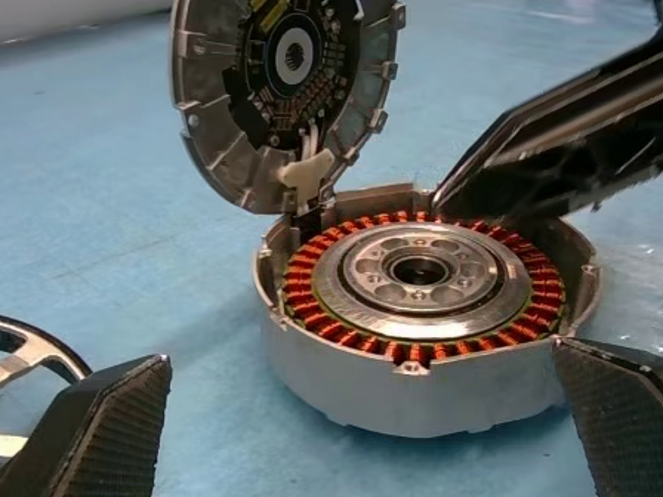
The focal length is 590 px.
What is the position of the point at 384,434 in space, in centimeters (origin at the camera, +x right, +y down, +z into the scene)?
(1.5, 5.4, 16.6)

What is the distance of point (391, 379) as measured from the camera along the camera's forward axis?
0.472 feet

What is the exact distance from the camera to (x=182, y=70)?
135 mm

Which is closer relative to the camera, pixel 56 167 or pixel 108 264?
pixel 108 264

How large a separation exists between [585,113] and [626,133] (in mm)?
11

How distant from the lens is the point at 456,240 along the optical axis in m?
0.185

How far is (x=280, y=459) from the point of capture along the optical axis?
6.25 inches

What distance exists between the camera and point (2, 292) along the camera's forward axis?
225mm

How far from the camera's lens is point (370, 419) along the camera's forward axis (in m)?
0.153

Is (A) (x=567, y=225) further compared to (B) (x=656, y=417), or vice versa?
(A) (x=567, y=225)

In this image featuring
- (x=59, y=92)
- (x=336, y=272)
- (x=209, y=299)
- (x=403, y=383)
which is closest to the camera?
(x=403, y=383)

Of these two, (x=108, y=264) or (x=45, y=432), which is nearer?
(x=45, y=432)

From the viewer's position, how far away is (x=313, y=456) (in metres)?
0.159

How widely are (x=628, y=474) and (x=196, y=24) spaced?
12.1 cm

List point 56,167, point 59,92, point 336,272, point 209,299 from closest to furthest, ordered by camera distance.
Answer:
1. point 336,272
2. point 209,299
3. point 56,167
4. point 59,92

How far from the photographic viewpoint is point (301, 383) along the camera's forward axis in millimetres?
162

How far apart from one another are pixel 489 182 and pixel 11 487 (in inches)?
5.56

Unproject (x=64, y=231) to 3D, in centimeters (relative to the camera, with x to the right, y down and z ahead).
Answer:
(-12.5, -0.8, 27.0)

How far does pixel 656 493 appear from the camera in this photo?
0.246 ft

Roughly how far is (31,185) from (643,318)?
30.0cm

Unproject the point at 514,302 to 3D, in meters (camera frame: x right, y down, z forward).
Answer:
(0.050, 0.015, 0.161)

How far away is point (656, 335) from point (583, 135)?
0.098m
